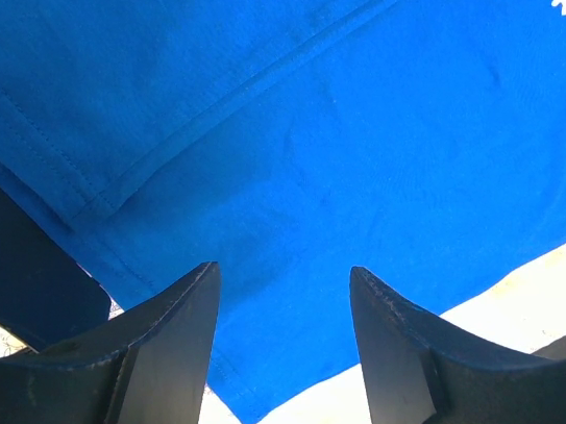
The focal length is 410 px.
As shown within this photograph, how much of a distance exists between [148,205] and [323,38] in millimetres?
105

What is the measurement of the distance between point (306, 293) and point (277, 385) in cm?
8.2

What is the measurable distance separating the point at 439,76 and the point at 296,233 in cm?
10.5

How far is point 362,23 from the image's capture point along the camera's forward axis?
0.17m

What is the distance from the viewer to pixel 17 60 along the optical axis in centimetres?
14.6

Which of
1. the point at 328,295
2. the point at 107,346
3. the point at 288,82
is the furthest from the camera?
the point at 328,295

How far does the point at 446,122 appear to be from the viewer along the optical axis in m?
0.21

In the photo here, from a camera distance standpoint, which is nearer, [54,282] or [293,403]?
[54,282]

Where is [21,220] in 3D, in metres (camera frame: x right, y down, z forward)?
(-0.099, 0.003, 0.154)

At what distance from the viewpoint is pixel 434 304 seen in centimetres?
28.2

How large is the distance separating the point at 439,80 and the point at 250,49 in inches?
3.71

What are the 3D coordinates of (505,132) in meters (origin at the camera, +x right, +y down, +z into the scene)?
(0.123, -0.044, 0.225)

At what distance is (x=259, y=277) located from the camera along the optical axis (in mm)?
226

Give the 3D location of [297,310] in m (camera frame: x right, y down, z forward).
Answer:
(0.009, 0.060, 0.247)

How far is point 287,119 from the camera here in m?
0.18

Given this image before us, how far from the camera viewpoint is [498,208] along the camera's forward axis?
0.828 ft

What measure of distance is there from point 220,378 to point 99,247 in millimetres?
125

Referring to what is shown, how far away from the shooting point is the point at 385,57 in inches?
7.27

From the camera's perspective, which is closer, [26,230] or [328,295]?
[26,230]

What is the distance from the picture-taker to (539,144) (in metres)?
0.24

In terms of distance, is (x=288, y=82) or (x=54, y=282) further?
(x=288, y=82)

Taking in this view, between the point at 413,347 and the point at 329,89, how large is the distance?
13.6cm

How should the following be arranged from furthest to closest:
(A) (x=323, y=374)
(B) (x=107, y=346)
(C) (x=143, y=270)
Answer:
1. (A) (x=323, y=374)
2. (C) (x=143, y=270)
3. (B) (x=107, y=346)
